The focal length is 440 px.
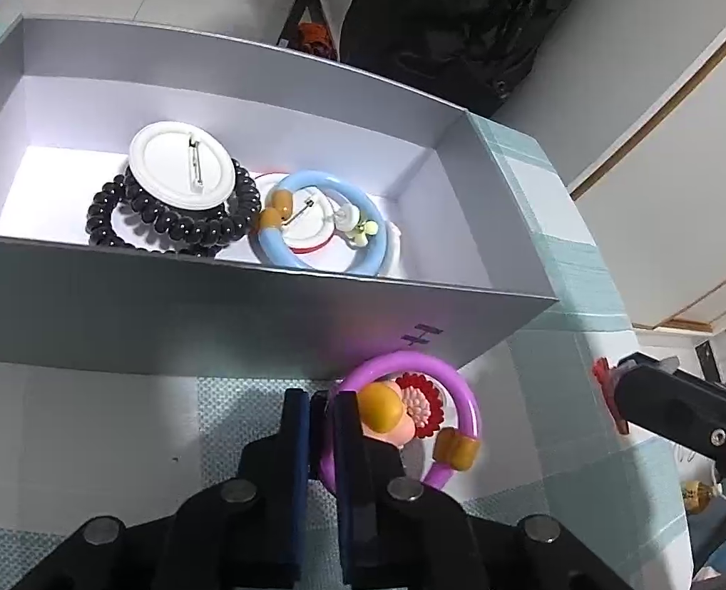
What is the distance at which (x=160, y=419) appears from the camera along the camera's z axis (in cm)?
11.6

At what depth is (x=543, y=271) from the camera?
0.443 feet

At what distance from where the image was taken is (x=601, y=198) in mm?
450

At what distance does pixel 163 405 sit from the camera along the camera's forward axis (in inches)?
4.66

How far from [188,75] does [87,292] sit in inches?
3.79

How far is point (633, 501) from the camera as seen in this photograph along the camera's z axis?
191mm

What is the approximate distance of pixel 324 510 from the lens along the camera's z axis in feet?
0.412

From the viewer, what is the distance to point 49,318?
0.273 feet

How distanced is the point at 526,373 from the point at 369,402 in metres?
0.106

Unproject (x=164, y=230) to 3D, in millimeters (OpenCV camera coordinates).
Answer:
(-65, -22, 134)

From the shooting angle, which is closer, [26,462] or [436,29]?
[26,462]

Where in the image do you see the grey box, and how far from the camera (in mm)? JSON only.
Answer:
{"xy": [204, 311], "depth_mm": 94}

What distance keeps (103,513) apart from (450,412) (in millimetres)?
124

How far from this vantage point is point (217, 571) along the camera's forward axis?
5.2 centimetres

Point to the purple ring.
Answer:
(407, 418)

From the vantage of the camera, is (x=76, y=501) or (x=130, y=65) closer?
(x=76, y=501)

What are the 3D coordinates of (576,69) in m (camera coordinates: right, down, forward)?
(0.243, -0.247, 0.400)

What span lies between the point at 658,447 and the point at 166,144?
31.6 centimetres

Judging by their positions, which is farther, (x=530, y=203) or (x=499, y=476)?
(x=530, y=203)
